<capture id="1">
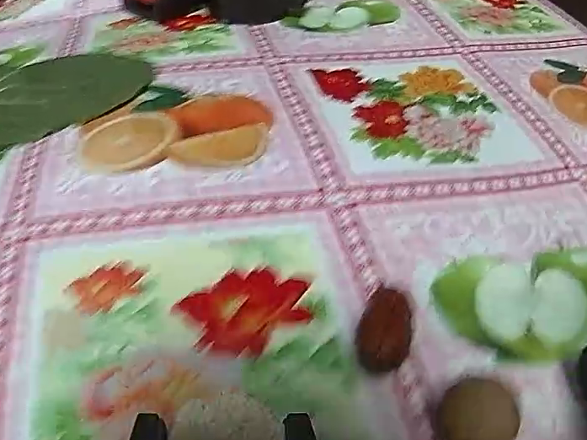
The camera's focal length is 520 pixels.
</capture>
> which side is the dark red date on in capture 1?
right
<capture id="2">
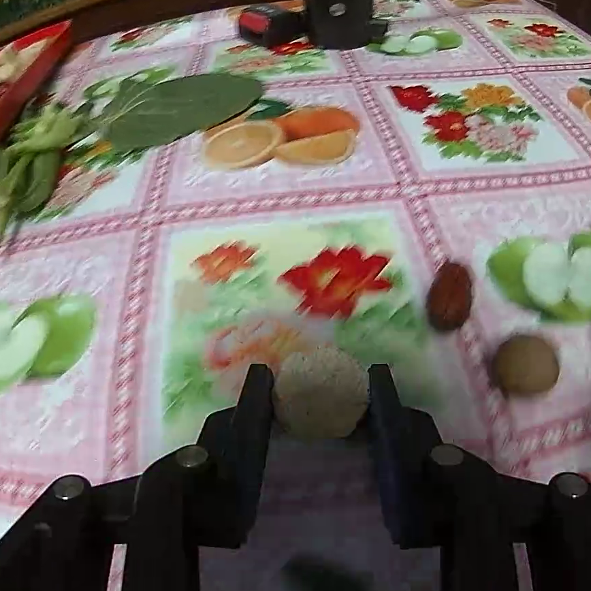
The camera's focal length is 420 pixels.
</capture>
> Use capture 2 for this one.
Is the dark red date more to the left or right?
right
